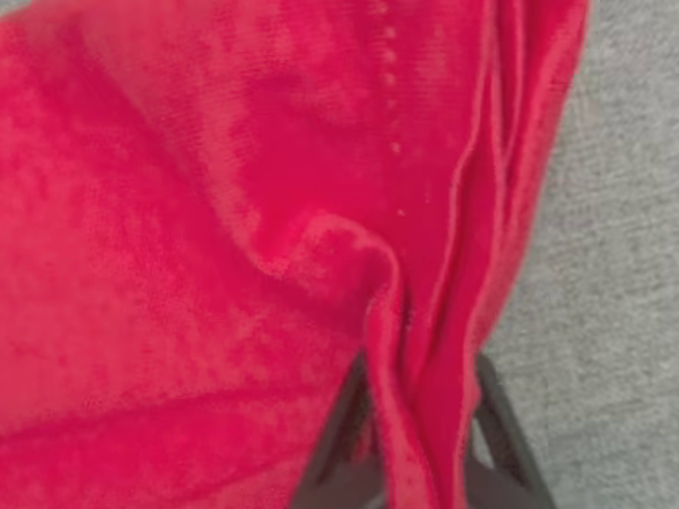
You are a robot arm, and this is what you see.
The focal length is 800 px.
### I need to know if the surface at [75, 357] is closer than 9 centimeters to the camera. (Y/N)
N.

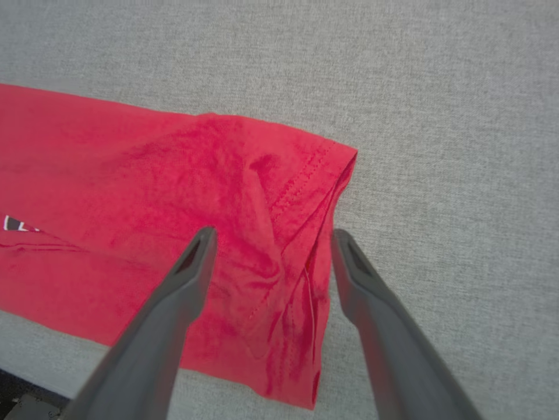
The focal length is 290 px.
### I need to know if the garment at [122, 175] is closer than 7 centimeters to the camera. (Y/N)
N.

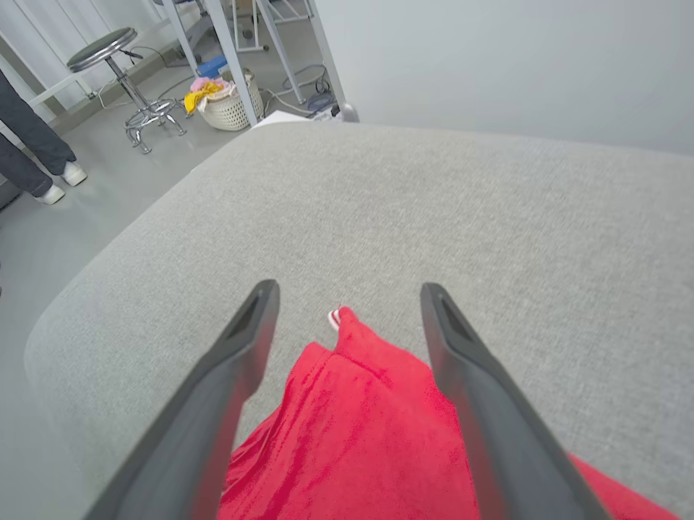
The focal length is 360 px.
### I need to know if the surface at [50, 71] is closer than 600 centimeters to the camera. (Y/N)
Y.

